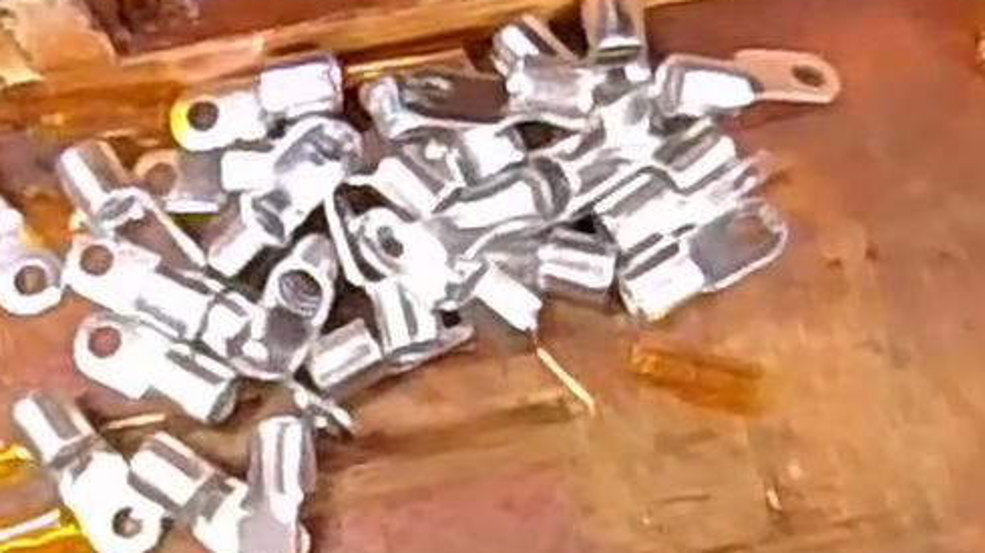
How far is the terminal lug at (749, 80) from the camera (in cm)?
27.6
